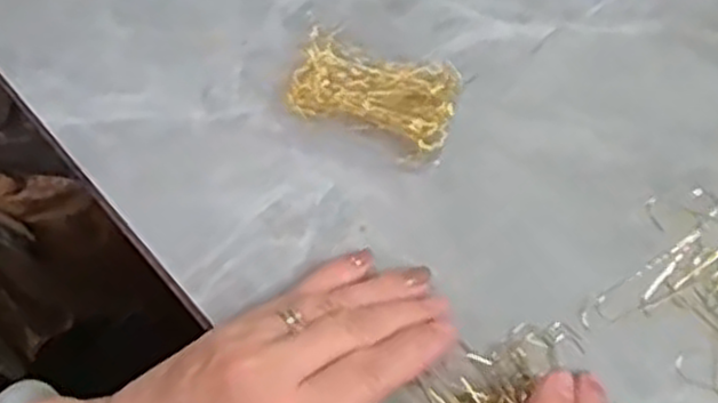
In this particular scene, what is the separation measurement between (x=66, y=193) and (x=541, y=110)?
456 mm

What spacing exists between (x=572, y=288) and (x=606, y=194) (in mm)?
46

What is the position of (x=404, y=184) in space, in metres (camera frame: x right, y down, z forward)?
(0.020, -0.007, 0.377)

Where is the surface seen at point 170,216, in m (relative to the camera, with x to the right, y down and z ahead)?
(-0.082, 0.006, 0.379)

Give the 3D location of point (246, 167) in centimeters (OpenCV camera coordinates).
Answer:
(-5.0, -1.5, 38.5)

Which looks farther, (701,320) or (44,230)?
(44,230)

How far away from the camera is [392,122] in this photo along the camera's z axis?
0.382m

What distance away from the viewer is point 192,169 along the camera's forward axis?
38.5 cm

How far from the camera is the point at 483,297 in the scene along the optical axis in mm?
360

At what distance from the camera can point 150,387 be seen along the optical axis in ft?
1.052

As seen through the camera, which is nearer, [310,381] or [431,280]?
[310,381]

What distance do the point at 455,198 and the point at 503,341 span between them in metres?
0.066

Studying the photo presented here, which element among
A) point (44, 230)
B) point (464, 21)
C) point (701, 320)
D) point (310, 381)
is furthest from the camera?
point (44, 230)

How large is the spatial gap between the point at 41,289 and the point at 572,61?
64.7 centimetres

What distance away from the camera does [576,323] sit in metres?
0.356

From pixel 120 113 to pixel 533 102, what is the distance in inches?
7.34

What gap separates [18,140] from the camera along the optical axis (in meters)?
0.738

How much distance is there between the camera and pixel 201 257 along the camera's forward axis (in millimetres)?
369

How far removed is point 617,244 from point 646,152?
1.82 inches

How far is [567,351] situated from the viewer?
1.153 feet

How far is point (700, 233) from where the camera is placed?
36.7cm

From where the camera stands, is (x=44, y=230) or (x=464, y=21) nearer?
(x=464, y=21)

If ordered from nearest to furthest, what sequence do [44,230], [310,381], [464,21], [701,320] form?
[310,381] < [701,320] < [464,21] < [44,230]
